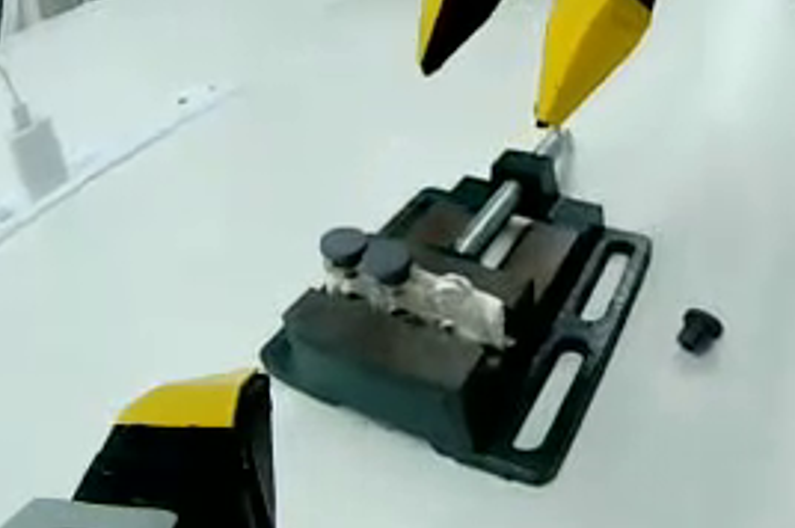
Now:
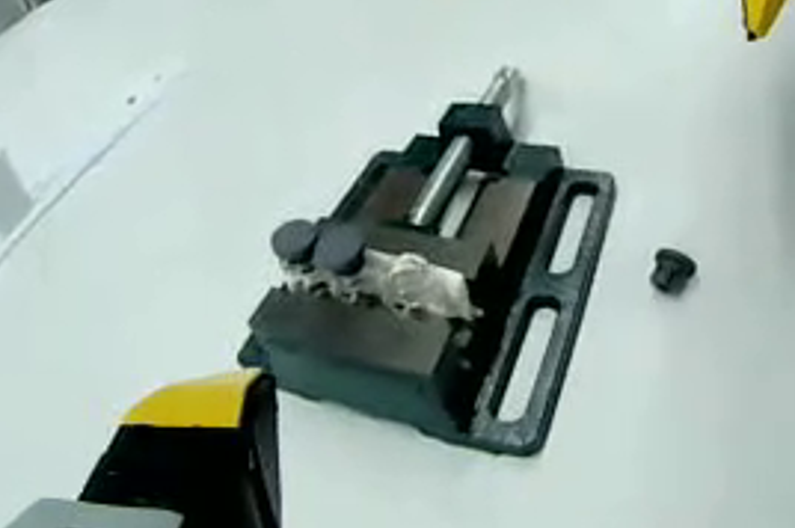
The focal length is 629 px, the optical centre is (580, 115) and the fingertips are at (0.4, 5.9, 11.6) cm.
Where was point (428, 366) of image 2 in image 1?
[456, 382]
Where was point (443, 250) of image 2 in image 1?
[485, 278]
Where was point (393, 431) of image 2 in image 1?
[408, 445]
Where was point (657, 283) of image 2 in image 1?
[683, 341]
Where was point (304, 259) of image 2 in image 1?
[349, 264]
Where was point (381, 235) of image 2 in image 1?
[426, 256]
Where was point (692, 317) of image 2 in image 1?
[715, 374]
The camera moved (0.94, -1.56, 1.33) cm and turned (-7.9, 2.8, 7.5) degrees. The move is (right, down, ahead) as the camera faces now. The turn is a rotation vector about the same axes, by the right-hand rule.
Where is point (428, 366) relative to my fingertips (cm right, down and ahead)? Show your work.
In image 1: (456, 382)
Lens distortion: noticeable, but triangulation still works here
With the camera's turn undone = (456, 382) rotated by (7.9, -2.8, -7.5) degrees = (460, 302)
Shift in y = 302 − 366 = -64 px
Pixels from centre = 302 − 115 = 187 px
Depth = (focal length × move down − pixels from centre × move ahead) / shift = (629 × (-1.56) − 187 × 1.33) / (-64) = (-981.24 − 248.71) / (-64) = -1229.95 / (-64) = 19.2 cm
Right of the camera ≈ -5.0 cm
Down from the camera ≈ 8.3 cm
Offset = (right, down, depth) − fingertips = (-5.0, 8.3, 19.2) − (0.4, 5.9, 11.6) = (-5.4, 2.4, 7.6) cm
Would the fingertips close on that exact spot? no
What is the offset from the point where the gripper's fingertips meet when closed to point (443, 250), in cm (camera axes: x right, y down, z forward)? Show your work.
In image 1: (485, 278)
Lens distortion: small
With the camera's turn undone = (485, 278) rotated by (7.9, -2.8, -7.5) degrees = (472, 202)
Shift in y = 202 − 250 = -48 px
Pixels from centre = 202 − 115 = 87 px
Depth = (focal length × move down − pixels from centre × move ahead) / shift = (629 × (-1.56) − 87 × 1.33) / (-48) = (-981.24 − 115.71) / (-48) = -1096.95 / (-48) = 22.9 cm
Right of the camera ≈ -5.2 cm
Down from the camera ≈ 5.1 cm
Offset = (right, down, depth) − fingertips = (-5.2, 5.1, 22.9) − (0.4, 5.9, 11.6) = (-5.6, -0.8, 11.3) cm
Would the fingertips close on that exact spot? no
